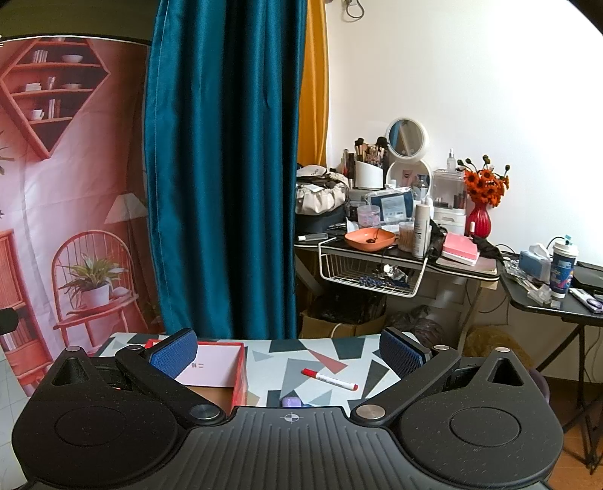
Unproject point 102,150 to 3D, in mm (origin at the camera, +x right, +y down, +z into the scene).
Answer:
(-836, -510, 992)

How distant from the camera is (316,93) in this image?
1654mm

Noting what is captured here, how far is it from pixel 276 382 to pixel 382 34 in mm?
2176

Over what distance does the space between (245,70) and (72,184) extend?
2.770 ft

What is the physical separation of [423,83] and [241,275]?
166.4 centimetres

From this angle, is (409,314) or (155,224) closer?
(155,224)

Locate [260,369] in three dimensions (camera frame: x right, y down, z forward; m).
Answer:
(-0.073, 0.285, 0.718)

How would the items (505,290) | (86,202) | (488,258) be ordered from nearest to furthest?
(505,290)
(488,258)
(86,202)

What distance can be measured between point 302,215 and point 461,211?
682 mm

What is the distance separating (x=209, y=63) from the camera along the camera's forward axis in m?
0.568

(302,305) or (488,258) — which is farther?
(302,305)

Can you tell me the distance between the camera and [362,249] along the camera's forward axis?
86.1cm

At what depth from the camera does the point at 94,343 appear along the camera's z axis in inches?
41.39

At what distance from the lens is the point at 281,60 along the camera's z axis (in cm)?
89.7

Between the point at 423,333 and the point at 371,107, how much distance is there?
144.8cm

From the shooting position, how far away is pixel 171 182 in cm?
65.4

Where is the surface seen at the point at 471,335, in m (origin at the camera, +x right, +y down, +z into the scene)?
(0.871, 0.343, 1.104)

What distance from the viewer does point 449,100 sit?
4.389ft

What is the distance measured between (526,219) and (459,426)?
6.126ft

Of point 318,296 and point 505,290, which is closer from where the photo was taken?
point 505,290

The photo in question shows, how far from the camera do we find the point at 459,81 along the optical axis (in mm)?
1260

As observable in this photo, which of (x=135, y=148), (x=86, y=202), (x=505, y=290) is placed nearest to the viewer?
(x=505, y=290)

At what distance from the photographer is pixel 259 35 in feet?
2.194
